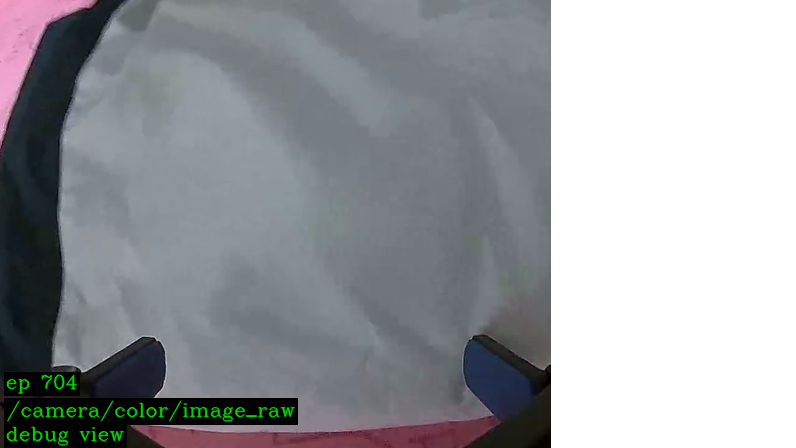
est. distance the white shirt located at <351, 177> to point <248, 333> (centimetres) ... 7.1
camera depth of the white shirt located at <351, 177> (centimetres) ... 17.4
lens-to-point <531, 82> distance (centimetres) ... 16.6
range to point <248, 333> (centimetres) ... 17.6
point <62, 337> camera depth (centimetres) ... 19.5
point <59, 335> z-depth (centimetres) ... 19.6
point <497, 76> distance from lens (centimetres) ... 17.1
